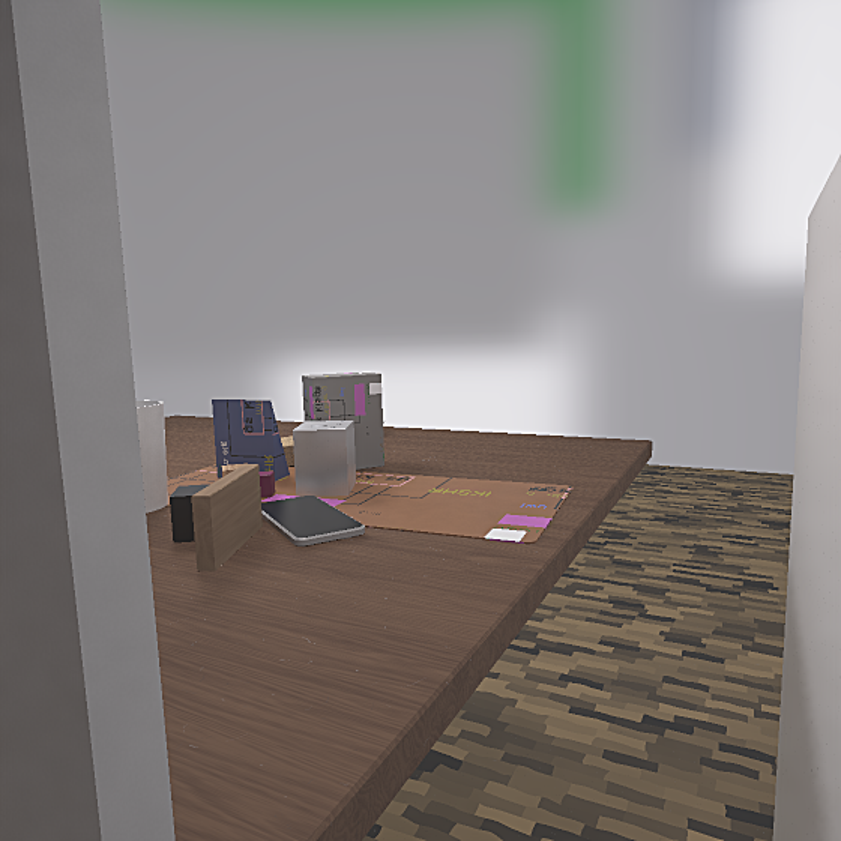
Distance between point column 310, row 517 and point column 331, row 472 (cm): 11.3
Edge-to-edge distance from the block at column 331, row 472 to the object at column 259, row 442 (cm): 4.6
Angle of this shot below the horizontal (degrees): 8
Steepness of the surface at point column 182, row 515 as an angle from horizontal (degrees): 90
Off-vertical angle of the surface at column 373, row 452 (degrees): 0
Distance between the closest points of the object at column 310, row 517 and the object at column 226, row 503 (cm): 0.6
